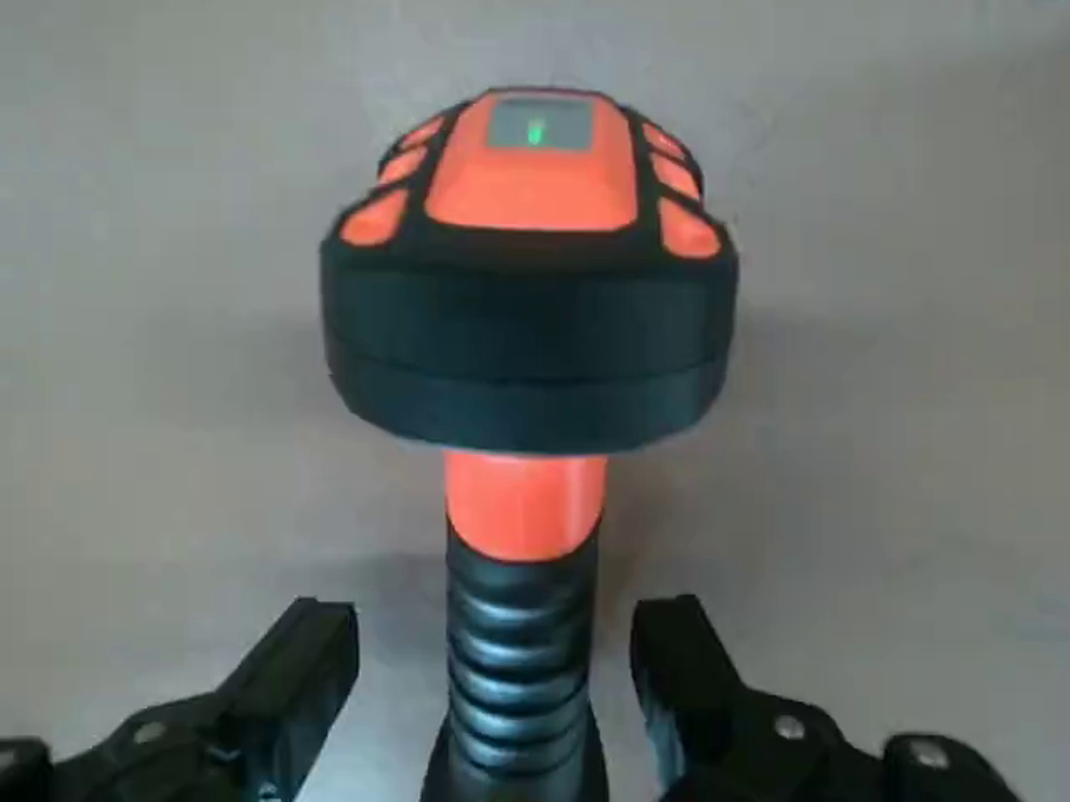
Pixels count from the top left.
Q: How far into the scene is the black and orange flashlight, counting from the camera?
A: roughly 3.3 inches
